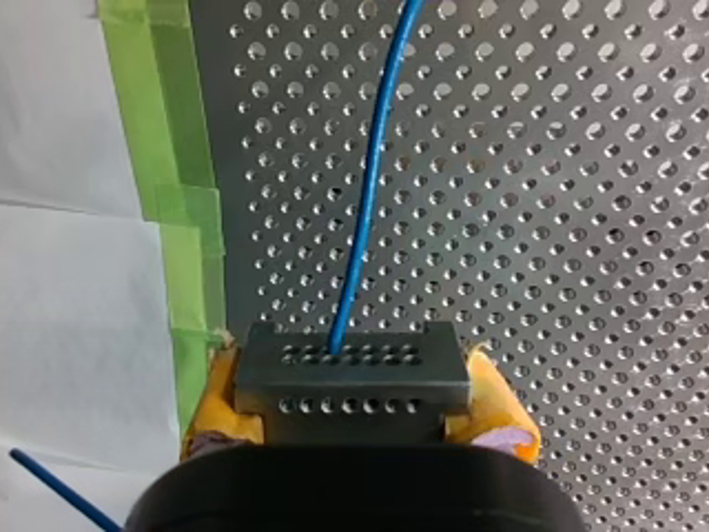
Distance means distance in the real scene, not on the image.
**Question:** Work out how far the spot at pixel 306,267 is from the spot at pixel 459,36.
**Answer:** About 0.163 metres

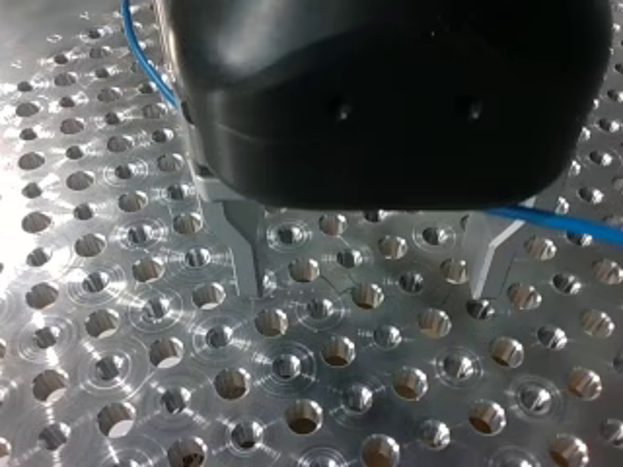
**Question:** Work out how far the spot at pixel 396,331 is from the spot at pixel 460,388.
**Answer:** About 0.022 metres

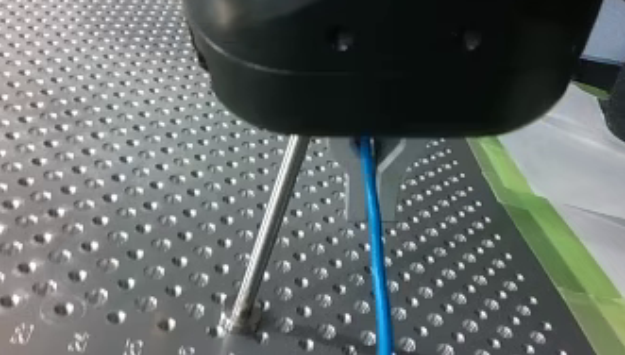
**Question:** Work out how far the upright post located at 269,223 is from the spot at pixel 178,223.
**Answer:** About 0.088 metres

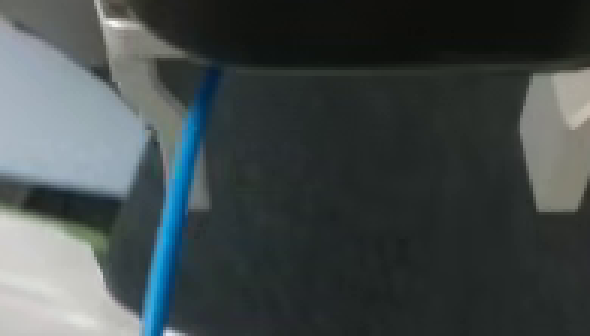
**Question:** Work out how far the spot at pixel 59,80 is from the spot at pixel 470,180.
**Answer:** About 0.728 metres

